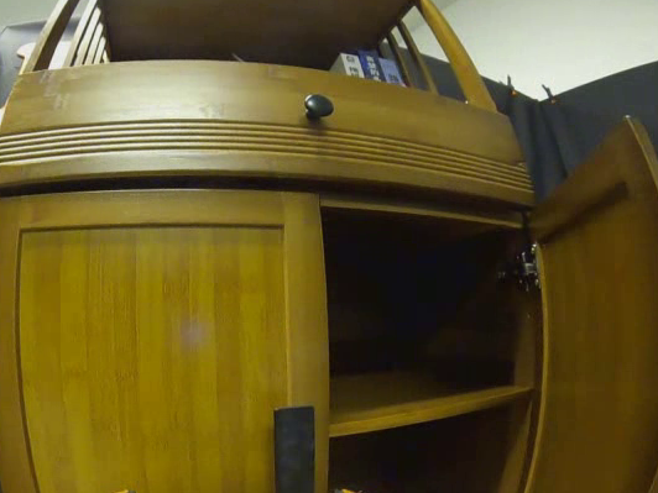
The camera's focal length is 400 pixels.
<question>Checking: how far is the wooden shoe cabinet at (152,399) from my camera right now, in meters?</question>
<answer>0.248 m.</answer>
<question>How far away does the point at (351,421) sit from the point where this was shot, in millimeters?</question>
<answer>310 mm.</answer>
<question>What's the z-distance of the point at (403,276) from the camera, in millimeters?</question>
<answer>728 mm.</answer>
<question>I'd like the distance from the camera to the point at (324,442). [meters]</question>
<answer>0.286 m.</answer>
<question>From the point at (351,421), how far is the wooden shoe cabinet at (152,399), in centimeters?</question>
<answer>17.1 cm.</answer>
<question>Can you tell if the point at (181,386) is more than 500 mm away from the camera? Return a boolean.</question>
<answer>False</answer>
